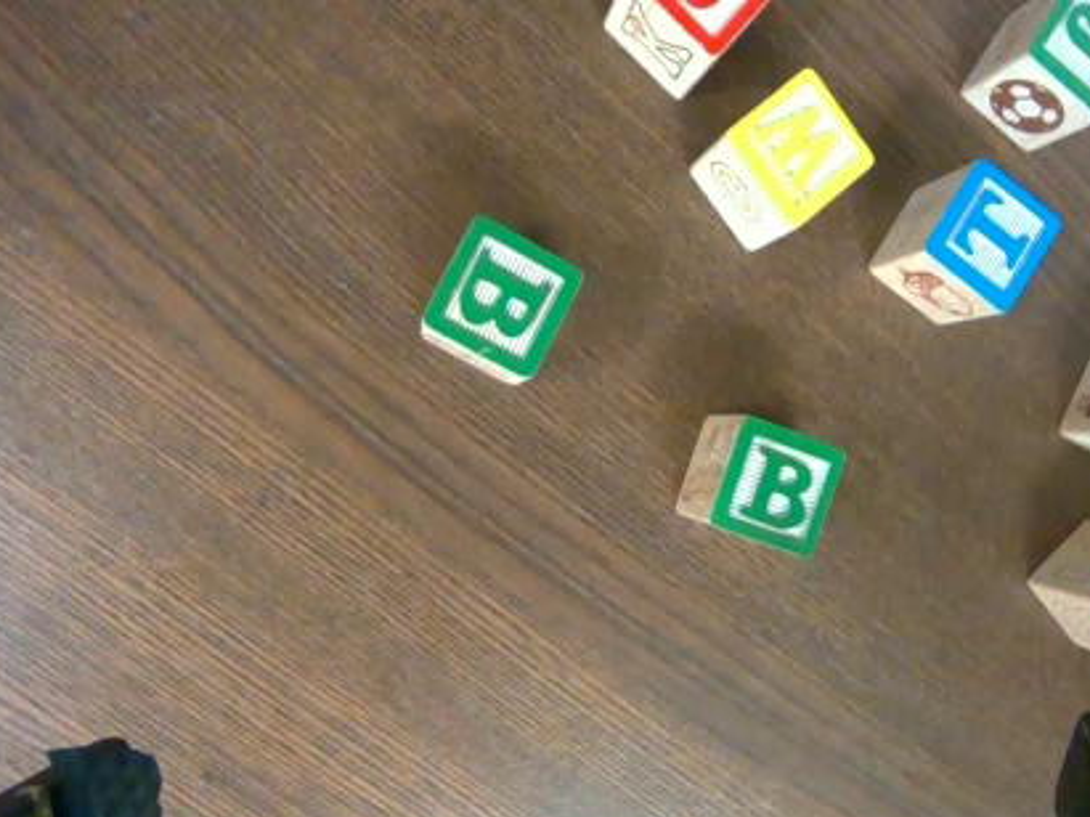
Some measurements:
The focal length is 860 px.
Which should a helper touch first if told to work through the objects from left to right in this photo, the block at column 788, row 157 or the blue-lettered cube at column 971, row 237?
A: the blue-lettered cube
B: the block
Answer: B
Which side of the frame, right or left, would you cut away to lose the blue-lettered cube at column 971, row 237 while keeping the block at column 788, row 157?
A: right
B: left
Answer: A
